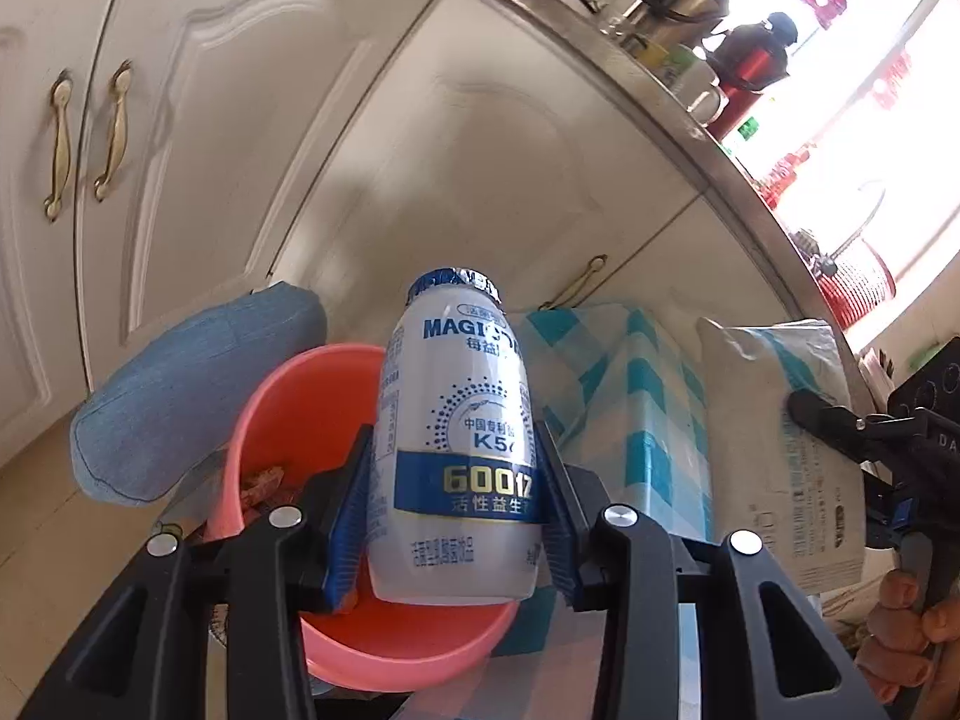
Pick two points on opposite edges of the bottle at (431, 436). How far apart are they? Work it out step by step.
Physical span ≈ 3.9 cm
Edge pixels: (374, 435), (534, 440)
Span in pixels = √((534 - 374)² + (440 - 435)²) = 160 px
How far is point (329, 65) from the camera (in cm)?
41.6
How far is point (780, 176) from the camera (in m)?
0.820
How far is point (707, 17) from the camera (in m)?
0.558
